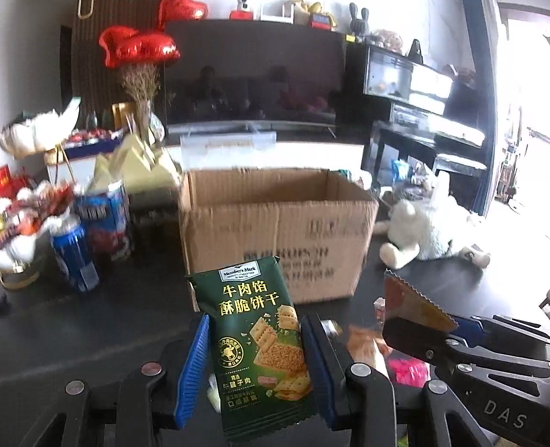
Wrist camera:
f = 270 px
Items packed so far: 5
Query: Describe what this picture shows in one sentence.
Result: A robot gripper with blue fingertips is at a dark table with a green snack packet, a cardboard box, a drink can and a white plush toy, with a large black screen behind.
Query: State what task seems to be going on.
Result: The robot seems to be packing snacks into a cardboard box.
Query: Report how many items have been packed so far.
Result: 5 items have been packed so far.
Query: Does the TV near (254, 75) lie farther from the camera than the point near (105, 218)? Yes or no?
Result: Yes
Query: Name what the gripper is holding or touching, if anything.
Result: A green cracker packet
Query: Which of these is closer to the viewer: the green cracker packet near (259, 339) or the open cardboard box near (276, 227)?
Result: Should be the green cracker packet.
